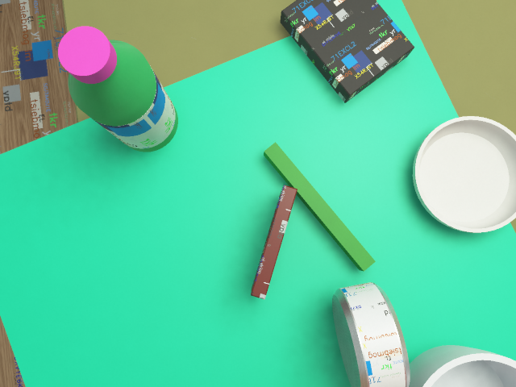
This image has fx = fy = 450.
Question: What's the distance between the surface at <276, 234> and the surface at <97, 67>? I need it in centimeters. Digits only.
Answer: 17.0

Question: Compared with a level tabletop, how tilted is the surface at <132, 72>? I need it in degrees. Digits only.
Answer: 63

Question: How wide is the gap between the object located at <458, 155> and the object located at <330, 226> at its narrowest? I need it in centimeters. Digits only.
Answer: 6.2

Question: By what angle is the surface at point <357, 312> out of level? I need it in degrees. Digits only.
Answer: 41

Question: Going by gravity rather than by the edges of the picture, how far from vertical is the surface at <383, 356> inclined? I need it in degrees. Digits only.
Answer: 89

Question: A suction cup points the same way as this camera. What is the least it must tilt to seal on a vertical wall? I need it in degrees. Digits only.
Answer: 84

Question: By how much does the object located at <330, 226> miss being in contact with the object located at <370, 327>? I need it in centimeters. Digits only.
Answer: 1.3

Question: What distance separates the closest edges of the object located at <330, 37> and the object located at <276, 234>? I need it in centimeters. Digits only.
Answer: 9.8

